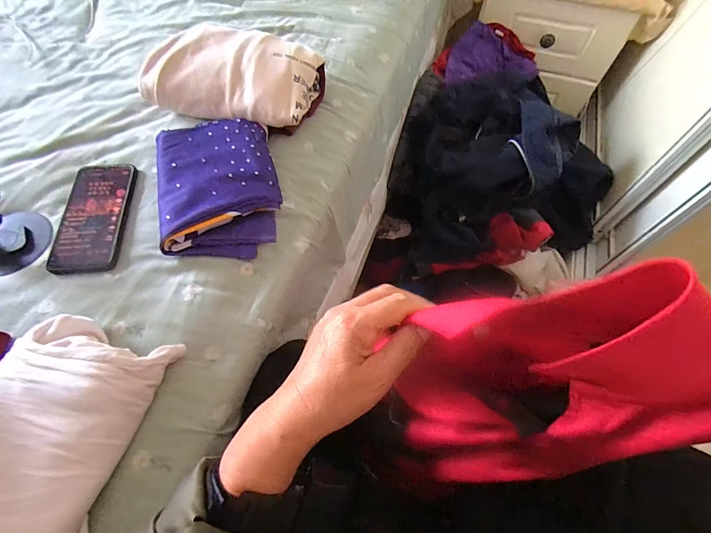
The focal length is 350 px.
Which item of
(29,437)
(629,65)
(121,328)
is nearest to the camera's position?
(29,437)

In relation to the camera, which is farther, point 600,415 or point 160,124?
point 160,124

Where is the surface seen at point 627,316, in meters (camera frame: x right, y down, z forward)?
(0.128, 0.024, 0.166)

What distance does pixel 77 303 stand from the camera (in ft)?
1.302

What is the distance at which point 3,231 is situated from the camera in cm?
43.6

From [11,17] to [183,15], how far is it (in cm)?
34.3

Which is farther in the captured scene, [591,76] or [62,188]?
[591,76]

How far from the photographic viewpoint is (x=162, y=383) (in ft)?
1.173

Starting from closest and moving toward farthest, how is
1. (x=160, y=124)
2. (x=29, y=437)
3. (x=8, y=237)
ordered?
1. (x=29, y=437)
2. (x=8, y=237)
3. (x=160, y=124)

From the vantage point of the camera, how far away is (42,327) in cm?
34.8

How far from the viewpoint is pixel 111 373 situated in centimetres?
32.1

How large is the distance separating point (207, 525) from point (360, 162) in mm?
527

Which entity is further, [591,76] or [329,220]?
[591,76]

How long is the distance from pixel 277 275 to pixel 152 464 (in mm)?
232

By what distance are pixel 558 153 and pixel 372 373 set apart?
712 millimetres

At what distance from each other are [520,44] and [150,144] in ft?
3.187

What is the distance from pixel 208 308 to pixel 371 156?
407 mm

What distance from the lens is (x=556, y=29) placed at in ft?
2.987

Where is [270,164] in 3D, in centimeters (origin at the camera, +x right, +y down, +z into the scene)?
(-11.9, -14.1, 49.0)

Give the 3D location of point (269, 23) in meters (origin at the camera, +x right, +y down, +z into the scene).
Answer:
(-0.168, -0.473, 0.684)

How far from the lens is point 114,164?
1.652 ft

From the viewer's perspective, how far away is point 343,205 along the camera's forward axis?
56.9 cm

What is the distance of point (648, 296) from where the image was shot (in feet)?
0.525
